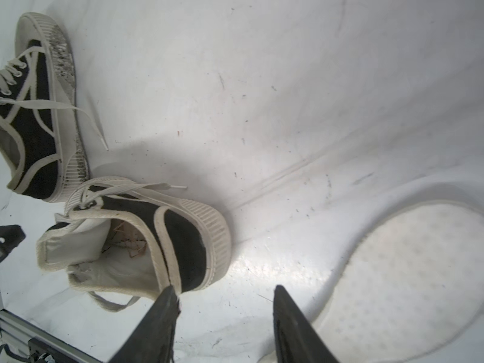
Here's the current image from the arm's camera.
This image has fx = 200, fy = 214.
Based on this wrist cam shot, is the white dotted insole at column 413, row 288 left of where the TCP is now? Yes or no? Answer: No.
Please find the distance between the shoe at column 21, row 99 and the gripper's fingertips. Give it in inches. Answer: Roughly 12.7in.
Estimate how much forward motion is left before the fingertips draw even with the white dotted insole at column 413, row 288. Give it in inches. Answer: Roughly 1.6in.
